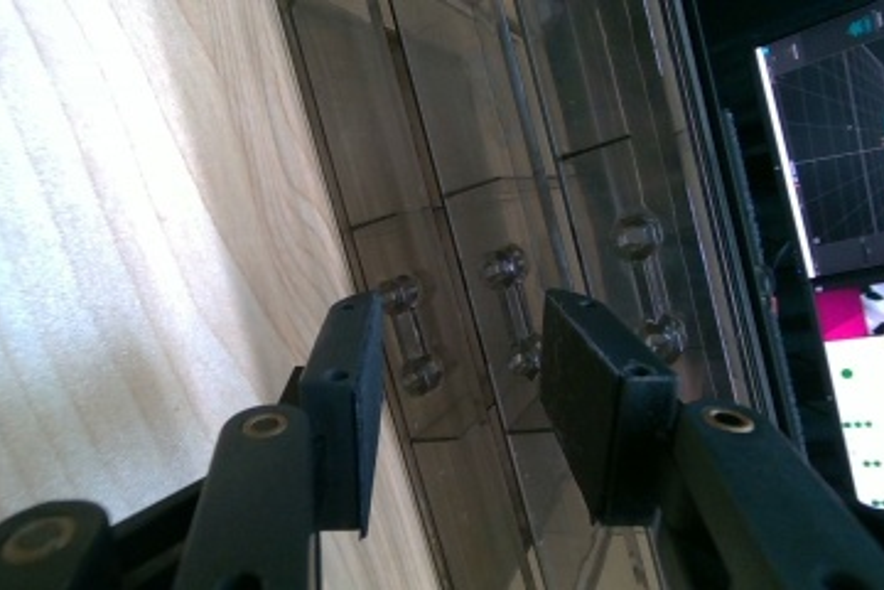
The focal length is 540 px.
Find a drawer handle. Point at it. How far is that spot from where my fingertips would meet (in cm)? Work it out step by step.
Where the fingertips would meet: pixel (458, 325), depth: about 11.2 cm
Drawer handle: pixel (401, 288), depth: about 15.6 cm
Ahead = object depth - fingertip depth = 15.6 - 11.2 = 4.4 cm
Right of the fingertips: about -1.3 cm
Down from the fingertips: about -0.8 cm
Straight-line distance = sqrt(ahead^2 + right^2 + down^2) = sqrt(4.4^2 + (-1.3)^2 + (-0.8)^2) = 4.7 cm
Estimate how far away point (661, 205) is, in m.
0.125
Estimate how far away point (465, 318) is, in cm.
15.3
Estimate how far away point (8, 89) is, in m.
0.099
